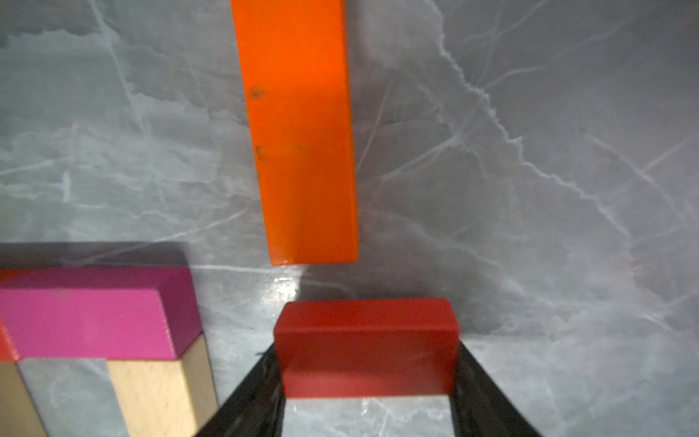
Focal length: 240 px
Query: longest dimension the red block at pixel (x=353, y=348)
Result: approx. 6.0 cm
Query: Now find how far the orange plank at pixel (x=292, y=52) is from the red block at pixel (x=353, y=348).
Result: approx. 8.5 cm
